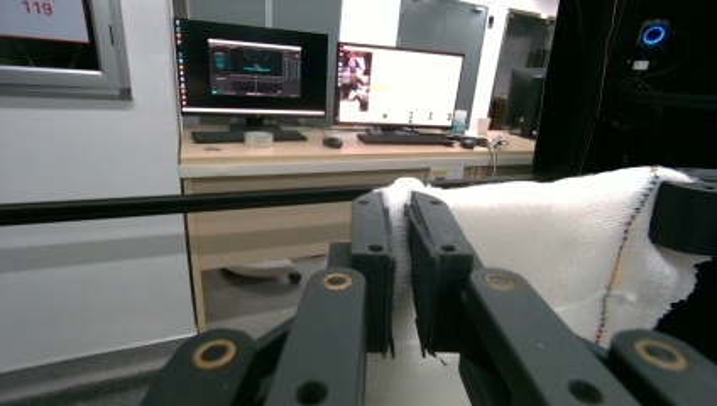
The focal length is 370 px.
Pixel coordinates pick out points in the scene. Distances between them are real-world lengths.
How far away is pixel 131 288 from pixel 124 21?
0.80 m

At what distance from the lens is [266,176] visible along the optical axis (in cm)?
124.2

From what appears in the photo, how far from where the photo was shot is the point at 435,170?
1.52m

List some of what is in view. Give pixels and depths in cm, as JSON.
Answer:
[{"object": "cloth", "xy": [541, 246], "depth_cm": 11.3}]

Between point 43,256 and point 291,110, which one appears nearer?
point 43,256

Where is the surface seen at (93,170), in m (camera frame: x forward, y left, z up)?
(1.029, 0.750, 0.094)

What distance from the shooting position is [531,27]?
5.41 m

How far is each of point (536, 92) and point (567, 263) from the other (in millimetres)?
2260

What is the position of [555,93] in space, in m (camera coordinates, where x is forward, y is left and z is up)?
(1.284, -0.691, 0.385)

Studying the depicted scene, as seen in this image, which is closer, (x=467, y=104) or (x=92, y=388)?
(x=92, y=388)

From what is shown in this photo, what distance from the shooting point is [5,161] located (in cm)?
94.6

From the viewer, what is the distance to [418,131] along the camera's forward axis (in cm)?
182.4

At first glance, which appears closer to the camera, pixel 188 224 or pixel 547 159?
pixel 188 224

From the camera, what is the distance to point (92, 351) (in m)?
1.21

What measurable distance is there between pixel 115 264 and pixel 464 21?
16.530 feet

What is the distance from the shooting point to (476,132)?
6.894ft

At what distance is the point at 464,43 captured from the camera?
4.97 m

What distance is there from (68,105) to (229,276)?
1.08m
